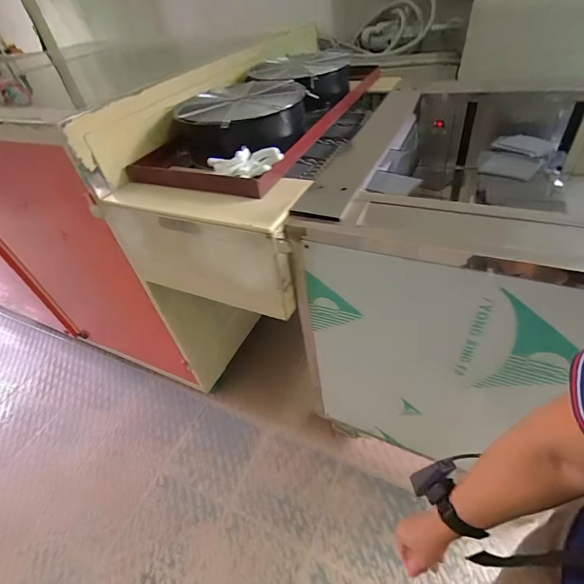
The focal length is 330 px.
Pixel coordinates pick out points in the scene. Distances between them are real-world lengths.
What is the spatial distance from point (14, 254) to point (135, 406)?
75.3cm

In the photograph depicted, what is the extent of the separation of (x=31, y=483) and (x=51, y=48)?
217.2 centimetres

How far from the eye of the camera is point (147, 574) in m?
1.027

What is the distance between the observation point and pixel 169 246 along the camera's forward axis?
0.733 m

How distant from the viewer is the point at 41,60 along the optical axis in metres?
1.883

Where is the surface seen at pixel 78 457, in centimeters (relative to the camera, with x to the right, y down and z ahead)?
(-85.8, 66.4, 133.8)

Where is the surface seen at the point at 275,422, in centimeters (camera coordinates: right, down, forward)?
(-7.0, 55.5, 142.0)

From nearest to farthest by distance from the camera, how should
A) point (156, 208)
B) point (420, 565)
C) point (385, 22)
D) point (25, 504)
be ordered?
1. point (420, 565)
2. point (156, 208)
3. point (25, 504)
4. point (385, 22)

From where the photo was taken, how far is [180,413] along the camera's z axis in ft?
4.519

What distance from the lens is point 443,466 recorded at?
18.33 inches

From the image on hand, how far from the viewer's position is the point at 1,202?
1.138 m

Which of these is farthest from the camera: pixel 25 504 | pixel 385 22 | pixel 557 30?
pixel 385 22

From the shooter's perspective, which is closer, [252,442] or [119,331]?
[252,442]

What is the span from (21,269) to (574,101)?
6.319ft

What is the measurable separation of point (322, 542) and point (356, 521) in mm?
123

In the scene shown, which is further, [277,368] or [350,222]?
[277,368]

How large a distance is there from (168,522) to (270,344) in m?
0.690

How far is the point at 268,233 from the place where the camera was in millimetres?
595

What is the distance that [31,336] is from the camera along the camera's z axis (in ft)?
5.920

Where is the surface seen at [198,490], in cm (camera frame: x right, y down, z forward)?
(-33.1, 70.0, 117.8)

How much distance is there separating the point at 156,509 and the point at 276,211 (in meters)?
1.120

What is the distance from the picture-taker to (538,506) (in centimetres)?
37.1
